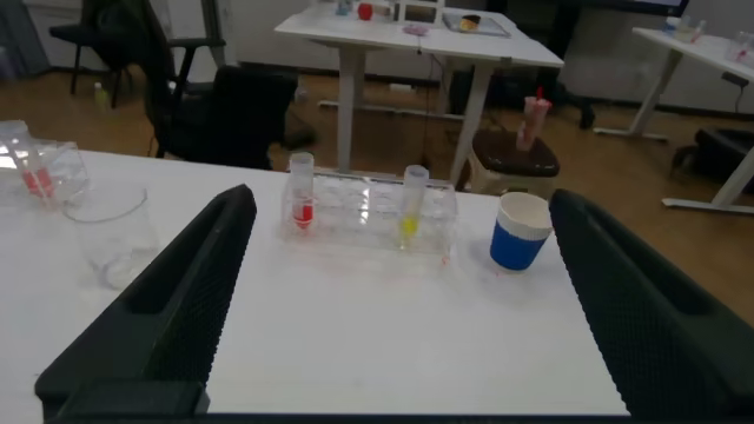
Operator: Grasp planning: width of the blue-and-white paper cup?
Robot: about 63 millimetres
